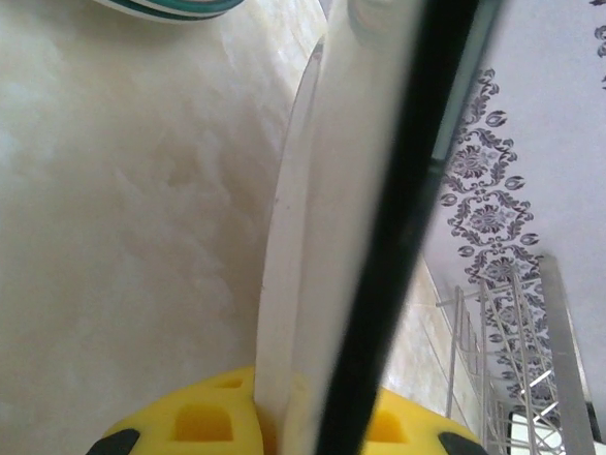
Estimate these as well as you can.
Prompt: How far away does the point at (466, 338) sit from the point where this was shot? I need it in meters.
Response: 0.461 meters.

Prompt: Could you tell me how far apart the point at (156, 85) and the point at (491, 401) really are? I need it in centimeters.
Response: 52.0 centimeters.

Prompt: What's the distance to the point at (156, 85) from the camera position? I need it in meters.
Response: 0.163 meters.

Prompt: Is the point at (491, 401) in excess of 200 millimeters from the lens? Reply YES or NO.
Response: YES.

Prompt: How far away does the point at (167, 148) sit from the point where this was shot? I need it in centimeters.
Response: 16.1 centimeters.

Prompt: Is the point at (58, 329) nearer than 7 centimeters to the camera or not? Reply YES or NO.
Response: NO.

